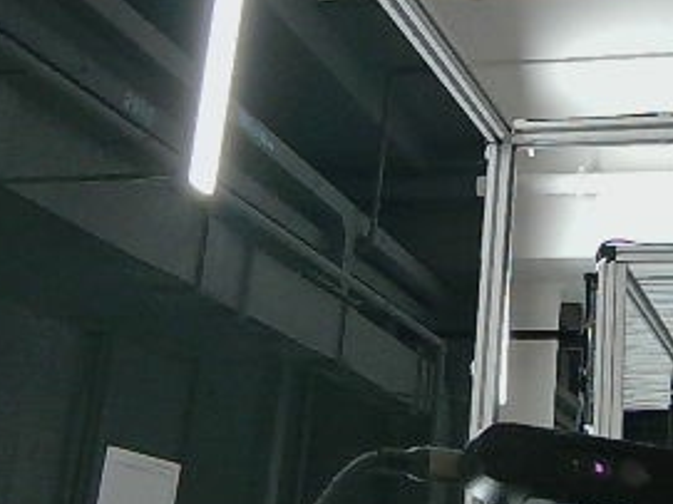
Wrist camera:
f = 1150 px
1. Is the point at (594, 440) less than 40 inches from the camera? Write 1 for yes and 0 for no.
1
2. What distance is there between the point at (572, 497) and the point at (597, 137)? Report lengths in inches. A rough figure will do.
44 inches
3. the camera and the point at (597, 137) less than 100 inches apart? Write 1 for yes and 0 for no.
1
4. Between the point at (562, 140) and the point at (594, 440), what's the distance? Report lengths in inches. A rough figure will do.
43 inches
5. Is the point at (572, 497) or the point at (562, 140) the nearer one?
the point at (572, 497)
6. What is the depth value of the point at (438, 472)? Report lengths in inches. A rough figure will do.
16 inches
